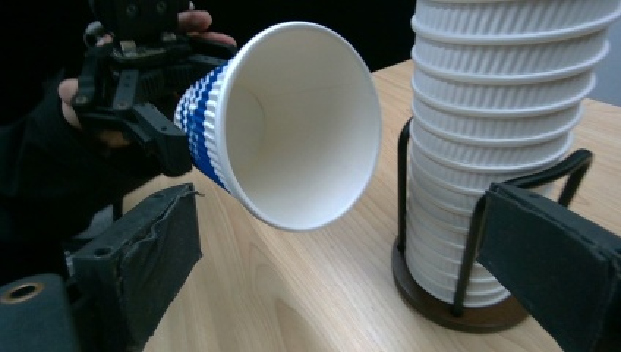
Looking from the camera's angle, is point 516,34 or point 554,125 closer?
point 516,34

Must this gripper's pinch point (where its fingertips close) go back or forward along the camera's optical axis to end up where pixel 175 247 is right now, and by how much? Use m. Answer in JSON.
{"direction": "back", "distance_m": 0.040}

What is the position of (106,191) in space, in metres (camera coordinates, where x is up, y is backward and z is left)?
(-0.015, -0.295, 0.190)

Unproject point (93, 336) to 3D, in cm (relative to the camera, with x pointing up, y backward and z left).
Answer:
(-2.7, -5.4, 3.7)

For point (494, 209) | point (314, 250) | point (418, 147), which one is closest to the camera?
point (494, 209)

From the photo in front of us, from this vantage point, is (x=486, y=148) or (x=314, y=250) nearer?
(x=486, y=148)

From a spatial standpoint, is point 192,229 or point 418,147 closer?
point 192,229

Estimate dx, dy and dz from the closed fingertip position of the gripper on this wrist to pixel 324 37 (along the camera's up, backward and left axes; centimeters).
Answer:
(6.2, -1.6, 0.3)

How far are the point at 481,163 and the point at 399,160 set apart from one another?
0.229ft

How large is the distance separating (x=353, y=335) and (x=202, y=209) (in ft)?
0.75

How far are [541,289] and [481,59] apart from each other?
0.294ft

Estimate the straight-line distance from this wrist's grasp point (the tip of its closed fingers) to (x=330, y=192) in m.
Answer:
0.04

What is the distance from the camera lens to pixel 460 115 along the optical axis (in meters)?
0.14

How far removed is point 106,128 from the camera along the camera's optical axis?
168 millimetres

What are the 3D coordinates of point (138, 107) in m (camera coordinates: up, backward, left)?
(0.035, -0.162, 0.087)

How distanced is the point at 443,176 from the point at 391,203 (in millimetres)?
166

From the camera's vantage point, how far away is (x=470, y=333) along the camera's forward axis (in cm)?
21.7

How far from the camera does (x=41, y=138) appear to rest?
0.817 ft

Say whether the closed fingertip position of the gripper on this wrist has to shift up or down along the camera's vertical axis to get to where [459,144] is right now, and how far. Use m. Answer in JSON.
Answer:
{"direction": "up", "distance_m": 0.021}

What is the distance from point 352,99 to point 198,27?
0.487 ft

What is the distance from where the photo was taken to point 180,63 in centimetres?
21.6

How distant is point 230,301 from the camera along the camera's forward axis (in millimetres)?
268

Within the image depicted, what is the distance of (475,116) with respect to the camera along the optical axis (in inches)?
5.33

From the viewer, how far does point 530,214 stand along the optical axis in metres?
0.07

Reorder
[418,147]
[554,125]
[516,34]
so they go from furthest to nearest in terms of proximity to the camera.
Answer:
[418,147], [554,125], [516,34]

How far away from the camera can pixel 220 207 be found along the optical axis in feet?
1.21

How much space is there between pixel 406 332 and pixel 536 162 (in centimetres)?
14.7
